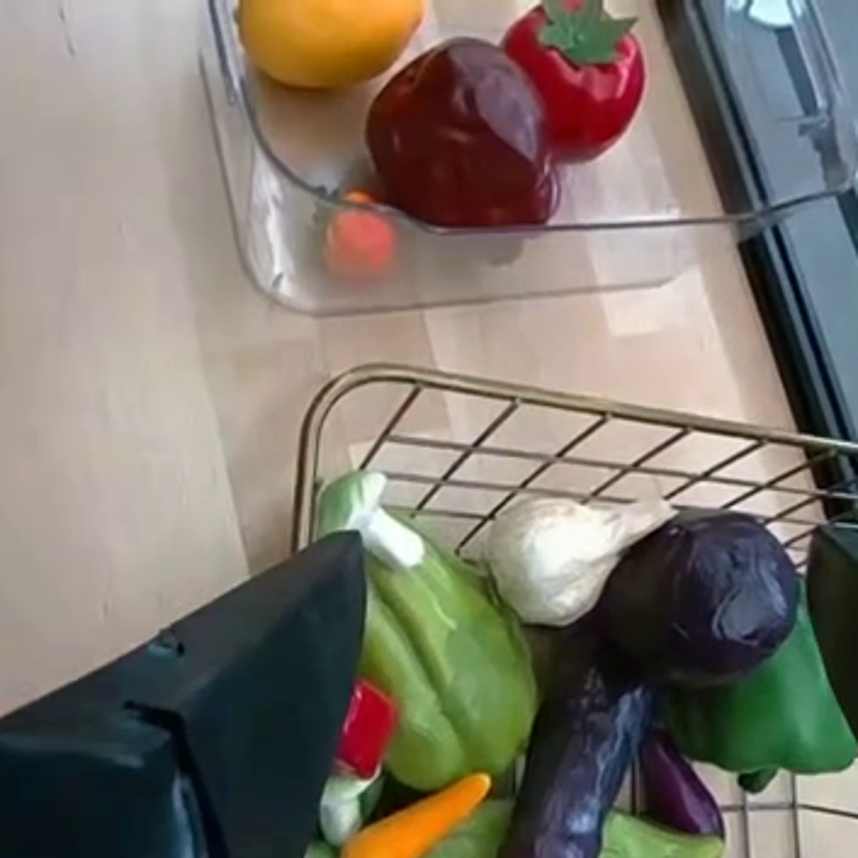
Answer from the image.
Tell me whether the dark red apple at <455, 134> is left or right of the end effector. left
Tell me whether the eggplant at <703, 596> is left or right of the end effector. right
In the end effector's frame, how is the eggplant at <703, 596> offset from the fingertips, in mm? 55 millimeters right / 86 millimeters down / 130 millimeters forward
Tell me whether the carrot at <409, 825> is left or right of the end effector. left
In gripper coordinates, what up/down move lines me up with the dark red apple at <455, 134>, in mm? 57 millimeters up
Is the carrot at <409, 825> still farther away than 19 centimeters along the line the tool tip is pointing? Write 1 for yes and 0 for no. 0
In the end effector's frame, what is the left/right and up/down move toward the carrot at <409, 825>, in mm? 41 millimeters left / 152 millimeters down
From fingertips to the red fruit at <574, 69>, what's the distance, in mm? 288 millimeters
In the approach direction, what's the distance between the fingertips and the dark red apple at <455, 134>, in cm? 22.4 centimeters
